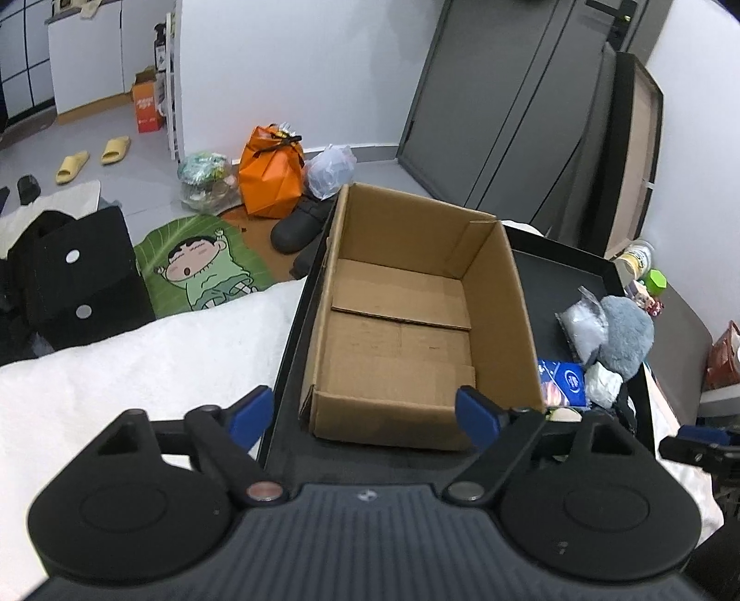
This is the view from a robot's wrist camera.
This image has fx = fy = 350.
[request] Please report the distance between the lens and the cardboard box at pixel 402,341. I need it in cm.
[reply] 31.4 cm
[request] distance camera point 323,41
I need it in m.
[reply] 0.871 m
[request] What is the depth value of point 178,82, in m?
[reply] 0.760 m
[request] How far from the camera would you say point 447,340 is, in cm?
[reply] 32.4 cm
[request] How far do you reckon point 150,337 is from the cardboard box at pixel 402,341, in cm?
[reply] 23.2 cm
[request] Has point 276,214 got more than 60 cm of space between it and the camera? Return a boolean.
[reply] True
